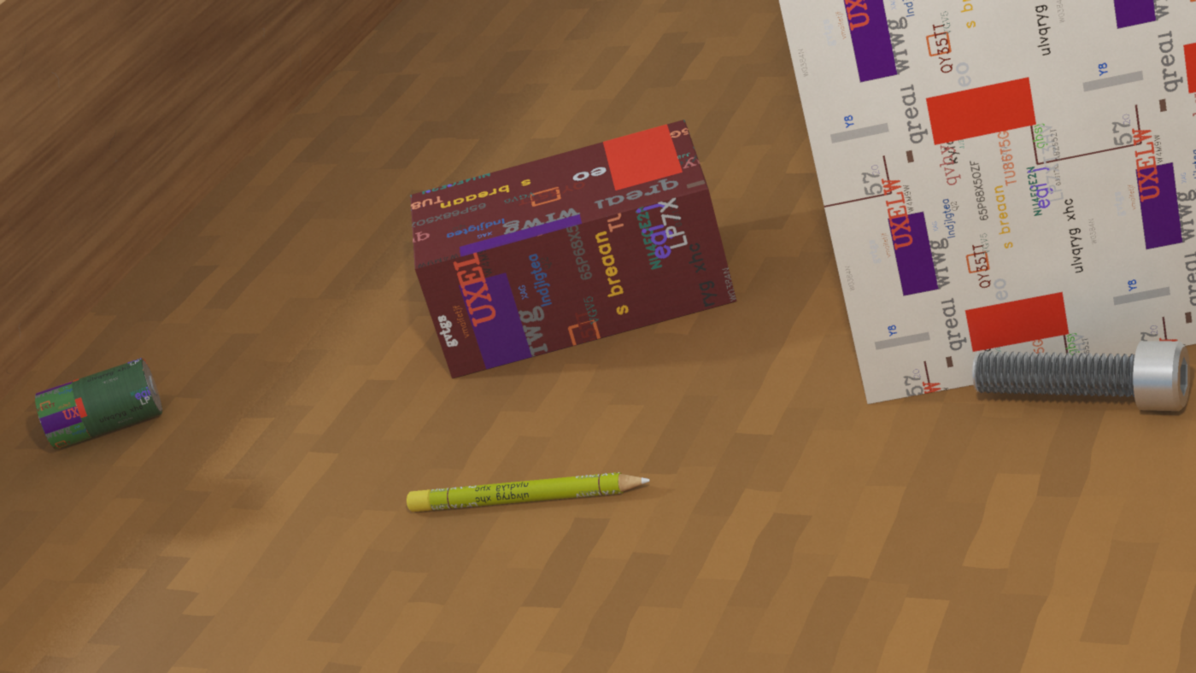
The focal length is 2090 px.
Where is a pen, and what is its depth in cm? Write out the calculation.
Location: (522, 491)
Edge pixels: (406, 502), (649, 480)
Span in pixels = √((649 − 406)² + (502 − 480)²) = 244 px
Physical span ≈ 12.0 cm
Distance = focal length × physical span / span in pixels = 2090 × 12.0 / 244 = 102.8 cm
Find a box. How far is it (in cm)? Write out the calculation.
Location: (569, 249)
Edge pixels: (421, 289), (714, 209)
Span in pixels = √((714 − 421)² + (289 − 209)²) = 304 px
Physical span ≈ 15.7 cm
Distance = focal length × physical span / span in pixels = 2090 × 15.7 / 304 = 107.9 cm
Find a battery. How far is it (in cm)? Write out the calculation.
Location: (98, 403)
Edge pixels: (41, 422), (155, 384)
Span in pixels = √((155 − 41)² + (422 − 384)²) = 120 px
Physical span ≈ 6.4 cm
Distance = focal length × physical span / span in pixels = 2090 × 6.4 / 120 = 111.5 cm
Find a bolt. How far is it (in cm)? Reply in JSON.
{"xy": [1092, 375], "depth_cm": 93.6}
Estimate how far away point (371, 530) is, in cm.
100.9
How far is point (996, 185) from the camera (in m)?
0.93
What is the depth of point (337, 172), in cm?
137.0
